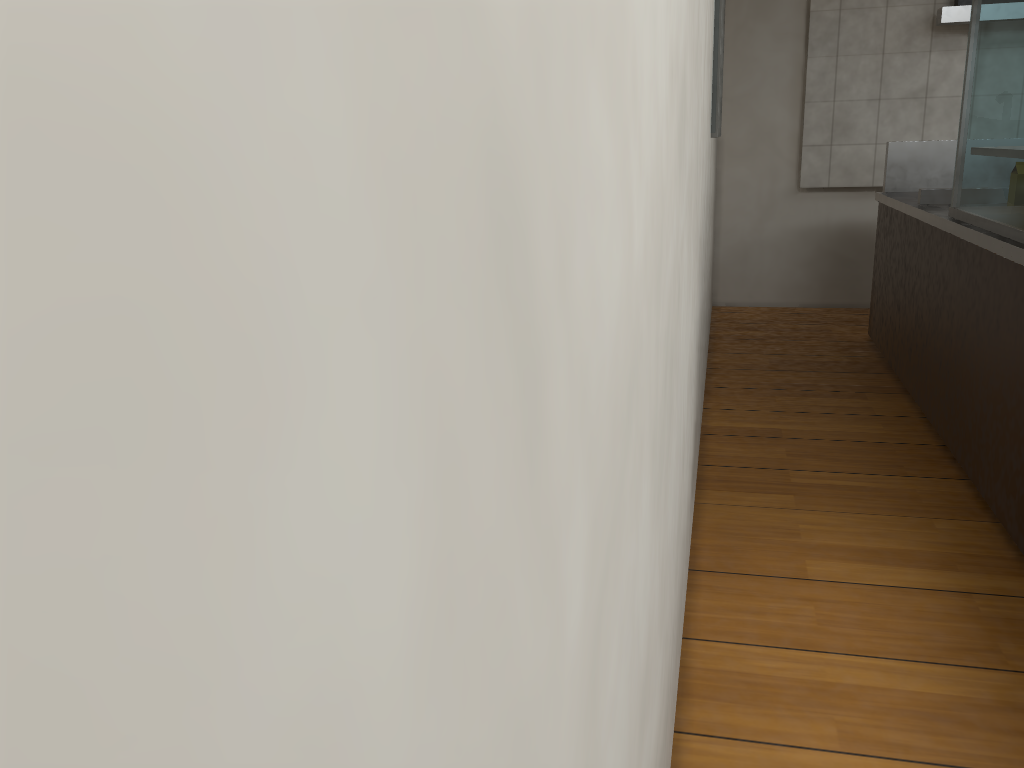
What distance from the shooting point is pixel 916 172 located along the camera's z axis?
5.265 m

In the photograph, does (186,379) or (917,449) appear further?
(917,449)

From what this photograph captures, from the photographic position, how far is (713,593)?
254.3cm

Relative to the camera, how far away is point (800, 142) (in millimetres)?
6337

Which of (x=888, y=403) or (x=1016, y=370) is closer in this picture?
(x=1016, y=370)

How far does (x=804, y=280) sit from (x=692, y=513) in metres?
4.154

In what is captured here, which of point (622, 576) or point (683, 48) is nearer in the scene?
point (622, 576)

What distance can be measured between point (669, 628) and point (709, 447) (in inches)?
88.04

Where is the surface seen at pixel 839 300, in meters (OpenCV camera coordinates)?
(2.476, -0.631, 6.569)

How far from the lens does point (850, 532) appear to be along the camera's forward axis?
9.522 feet

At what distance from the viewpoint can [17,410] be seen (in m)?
0.091

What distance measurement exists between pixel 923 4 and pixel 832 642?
204.92 inches

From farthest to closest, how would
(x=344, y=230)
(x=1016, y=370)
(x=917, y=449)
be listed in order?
(x=917, y=449) > (x=1016, y=370) > (x=344, y=230)

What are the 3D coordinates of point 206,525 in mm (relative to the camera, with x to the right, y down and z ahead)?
(-44, 20, 126)

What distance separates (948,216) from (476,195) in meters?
4.063

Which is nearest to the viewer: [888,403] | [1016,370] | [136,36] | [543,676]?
[136,36]

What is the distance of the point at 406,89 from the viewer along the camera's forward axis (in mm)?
197

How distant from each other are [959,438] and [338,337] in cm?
372.0

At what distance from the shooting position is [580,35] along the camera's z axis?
423mm

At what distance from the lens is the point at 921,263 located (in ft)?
13.713

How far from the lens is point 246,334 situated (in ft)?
0.441

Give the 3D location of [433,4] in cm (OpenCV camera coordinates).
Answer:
(-1.9, -9.3, 21.3)

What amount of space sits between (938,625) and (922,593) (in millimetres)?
174
